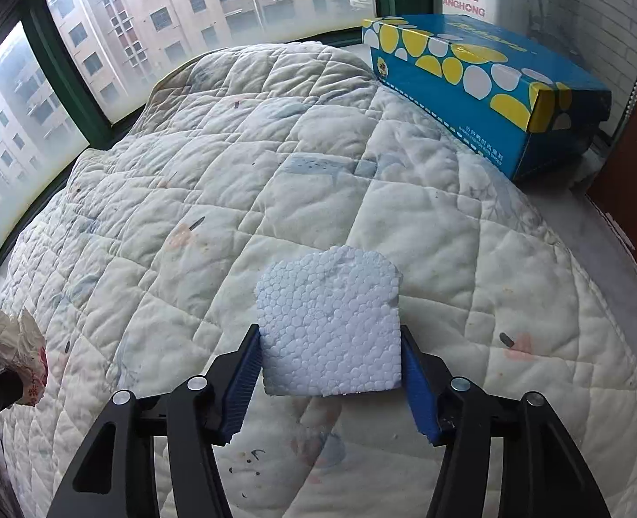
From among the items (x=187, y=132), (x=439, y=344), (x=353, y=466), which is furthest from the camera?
(x=187, y=132)

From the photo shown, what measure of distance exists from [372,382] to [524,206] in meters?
0.152

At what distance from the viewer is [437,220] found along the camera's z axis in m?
0.151

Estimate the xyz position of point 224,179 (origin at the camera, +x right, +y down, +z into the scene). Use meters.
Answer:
(-0.079, -0.067, 0.211)

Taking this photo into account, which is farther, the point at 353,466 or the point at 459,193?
the point at 459,193

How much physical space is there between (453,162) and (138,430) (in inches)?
8.92

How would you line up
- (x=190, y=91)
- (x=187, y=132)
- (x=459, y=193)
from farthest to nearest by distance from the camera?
1. (x=190, y=91)
2. (x=187, y=132)
3. (x=459, y=193)

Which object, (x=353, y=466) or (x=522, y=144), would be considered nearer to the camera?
(x=353, y=466)

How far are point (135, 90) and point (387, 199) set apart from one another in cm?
50.6

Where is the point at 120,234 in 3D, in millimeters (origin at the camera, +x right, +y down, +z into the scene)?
(-192, -24, 212)

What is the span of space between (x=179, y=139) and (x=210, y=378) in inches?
11.76

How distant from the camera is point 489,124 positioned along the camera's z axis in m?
0.144

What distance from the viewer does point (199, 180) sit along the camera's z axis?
0.720ft

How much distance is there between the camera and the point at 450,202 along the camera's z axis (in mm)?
156

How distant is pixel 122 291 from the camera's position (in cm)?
17.6

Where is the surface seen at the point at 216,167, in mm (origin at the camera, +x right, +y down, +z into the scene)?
(-92, -83, 224)

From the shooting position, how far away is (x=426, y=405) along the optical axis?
0.232 ft

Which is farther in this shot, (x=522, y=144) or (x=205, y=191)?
(x=205, y=191)

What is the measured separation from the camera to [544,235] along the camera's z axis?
0.131 metres

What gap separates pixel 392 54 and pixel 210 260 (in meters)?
0.246

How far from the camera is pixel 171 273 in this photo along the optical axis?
17.3 cm

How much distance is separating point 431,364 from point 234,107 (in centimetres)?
32.8

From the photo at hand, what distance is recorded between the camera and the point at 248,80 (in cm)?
29.4
